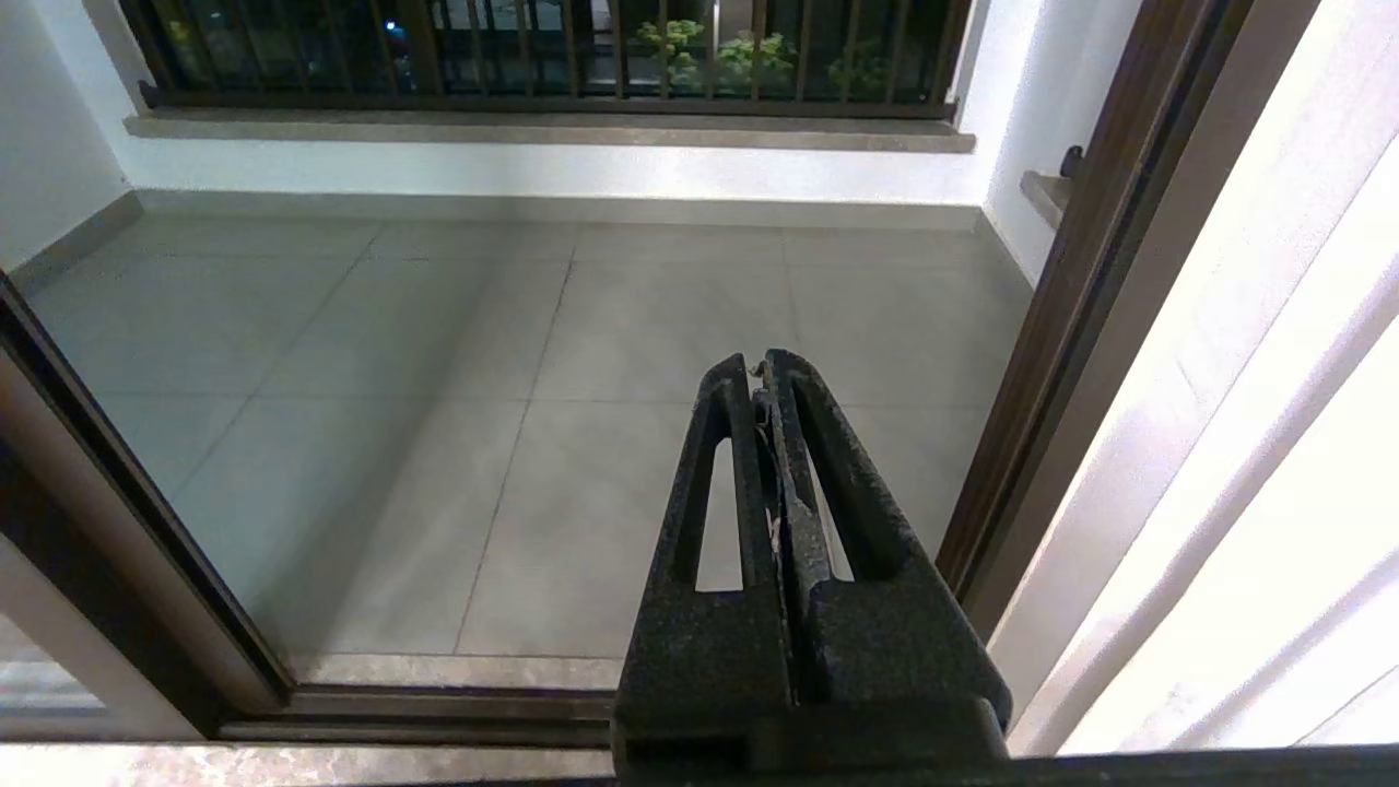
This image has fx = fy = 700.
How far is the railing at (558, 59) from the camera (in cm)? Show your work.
Actual size ≈ 230.7 cm
Endpoints: (147, 59), (954, 59)
Size in pixels = 954 - 147 = 807 px
Distance = focal length × actual size / size in pixels = 700 × 230.7 / 807 = 200.1 cm
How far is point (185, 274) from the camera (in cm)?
172.8
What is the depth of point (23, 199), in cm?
176.1
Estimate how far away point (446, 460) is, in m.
1.316
